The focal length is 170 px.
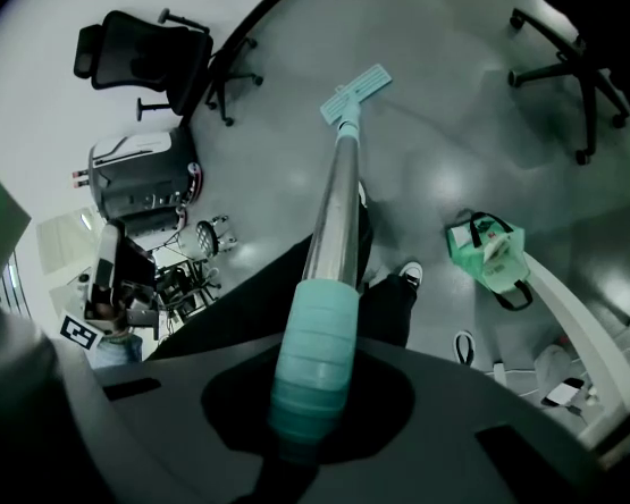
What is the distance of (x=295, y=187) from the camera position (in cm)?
95.2

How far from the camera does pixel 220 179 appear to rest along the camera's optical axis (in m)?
1.321

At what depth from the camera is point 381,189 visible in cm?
71.1

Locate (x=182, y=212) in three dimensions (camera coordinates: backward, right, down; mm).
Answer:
(-1928, -1780, -509)

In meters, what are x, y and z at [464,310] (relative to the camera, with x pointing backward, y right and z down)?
(-0.661, 0.730, 0.293)

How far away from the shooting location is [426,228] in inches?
26.17

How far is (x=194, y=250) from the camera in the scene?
7.126 feet

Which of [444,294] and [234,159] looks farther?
[234,159]

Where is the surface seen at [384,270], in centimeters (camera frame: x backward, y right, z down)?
(-83.5, 35.1, 9.7)

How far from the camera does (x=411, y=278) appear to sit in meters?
0.710

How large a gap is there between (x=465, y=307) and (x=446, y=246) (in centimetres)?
33.0

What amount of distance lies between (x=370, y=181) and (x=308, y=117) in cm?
48.5

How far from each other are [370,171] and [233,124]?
111.5 cm

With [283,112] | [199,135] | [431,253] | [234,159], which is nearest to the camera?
[431,253]

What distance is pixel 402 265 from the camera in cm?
77.5

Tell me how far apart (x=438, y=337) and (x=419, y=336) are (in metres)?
0.108

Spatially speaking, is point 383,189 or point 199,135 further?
point 199,135

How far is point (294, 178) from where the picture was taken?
93.5cm

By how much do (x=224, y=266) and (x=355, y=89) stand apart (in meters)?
1.915

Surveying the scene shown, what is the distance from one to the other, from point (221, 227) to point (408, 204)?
1.570m

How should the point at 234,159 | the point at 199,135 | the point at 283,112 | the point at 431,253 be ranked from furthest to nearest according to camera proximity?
the point at 199,135 > the point at 234,159 > the point at 283,112 > the point at 431,253

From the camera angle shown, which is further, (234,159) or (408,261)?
(234,159)

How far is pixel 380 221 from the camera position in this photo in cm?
76.6
